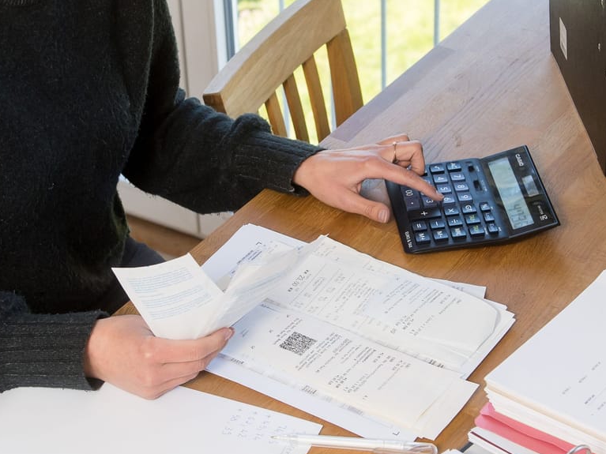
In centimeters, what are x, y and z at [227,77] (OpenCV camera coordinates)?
(-9, -17, 152)

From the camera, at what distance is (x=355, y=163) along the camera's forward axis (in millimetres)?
1383

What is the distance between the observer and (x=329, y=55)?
169 centimetres

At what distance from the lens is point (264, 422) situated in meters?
1.11

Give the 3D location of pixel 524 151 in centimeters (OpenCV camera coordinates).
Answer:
(24, -8, 143)

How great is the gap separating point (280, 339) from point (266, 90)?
0.48m

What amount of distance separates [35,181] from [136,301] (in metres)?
0.30

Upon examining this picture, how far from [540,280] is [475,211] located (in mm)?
109

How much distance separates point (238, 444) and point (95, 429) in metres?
0.12

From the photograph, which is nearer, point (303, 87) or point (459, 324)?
point (459, 324)

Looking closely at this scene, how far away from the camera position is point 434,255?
1.31m

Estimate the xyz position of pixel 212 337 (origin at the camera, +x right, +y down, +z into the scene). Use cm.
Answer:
(-8, 10, 115)

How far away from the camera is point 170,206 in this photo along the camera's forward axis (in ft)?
8.71

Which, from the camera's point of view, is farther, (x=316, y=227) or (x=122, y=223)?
(x=122, y=223)

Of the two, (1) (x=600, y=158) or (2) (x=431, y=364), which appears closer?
(2) (x=431, y=364)

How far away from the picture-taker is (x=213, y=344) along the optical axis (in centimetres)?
115

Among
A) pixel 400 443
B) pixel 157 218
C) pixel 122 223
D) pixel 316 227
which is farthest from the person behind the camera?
pixel 157 218

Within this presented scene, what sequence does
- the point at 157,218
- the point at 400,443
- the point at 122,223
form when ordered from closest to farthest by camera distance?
the point at 400,443, the point at 122,223, the point at 157,218

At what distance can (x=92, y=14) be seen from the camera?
4.67ft

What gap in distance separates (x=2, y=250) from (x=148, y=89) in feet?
0.92

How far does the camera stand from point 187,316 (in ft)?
3.75

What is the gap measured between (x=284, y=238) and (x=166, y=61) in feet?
1.18

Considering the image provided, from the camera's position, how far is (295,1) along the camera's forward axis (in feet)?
5.33
